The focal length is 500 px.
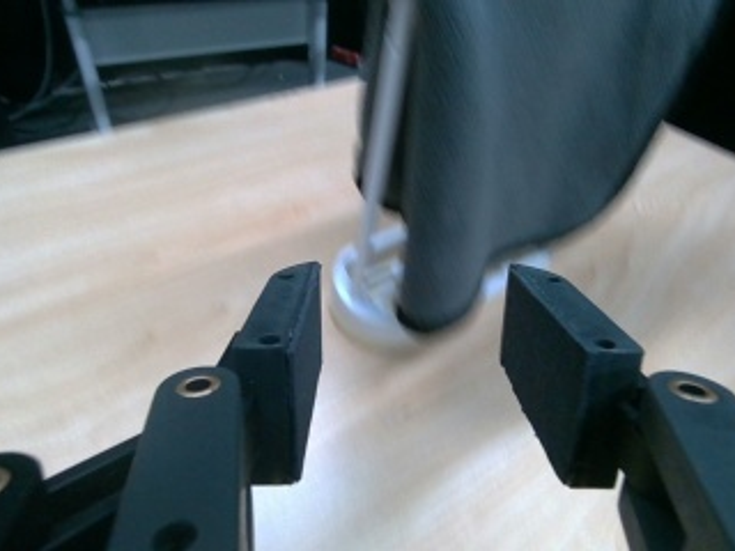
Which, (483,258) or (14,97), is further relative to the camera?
(14,97)

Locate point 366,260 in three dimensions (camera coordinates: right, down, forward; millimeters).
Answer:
(-1, -8, 252)

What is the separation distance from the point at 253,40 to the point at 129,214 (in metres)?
1.506

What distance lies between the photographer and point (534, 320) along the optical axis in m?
0.088

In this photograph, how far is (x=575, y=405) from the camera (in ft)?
0.243

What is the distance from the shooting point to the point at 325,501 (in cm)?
21.9

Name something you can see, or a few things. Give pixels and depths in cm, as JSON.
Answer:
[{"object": "white stand", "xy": [366, 304], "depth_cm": 27.0}]

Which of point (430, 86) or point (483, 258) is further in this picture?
point (483, 258)

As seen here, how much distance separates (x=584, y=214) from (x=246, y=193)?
0.240 meters

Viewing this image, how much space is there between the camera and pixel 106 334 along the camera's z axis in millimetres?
273

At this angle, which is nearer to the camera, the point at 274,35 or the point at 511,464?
the point at 511,464

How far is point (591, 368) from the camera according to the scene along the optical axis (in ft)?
0.232

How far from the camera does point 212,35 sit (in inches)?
61.51

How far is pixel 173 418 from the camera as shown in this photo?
0.061 meters

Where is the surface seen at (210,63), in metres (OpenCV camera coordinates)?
(-0.636, -0.858, 2.003)

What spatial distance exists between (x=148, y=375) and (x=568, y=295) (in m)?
0.231

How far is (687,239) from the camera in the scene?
1.262 ft

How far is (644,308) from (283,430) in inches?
12.42
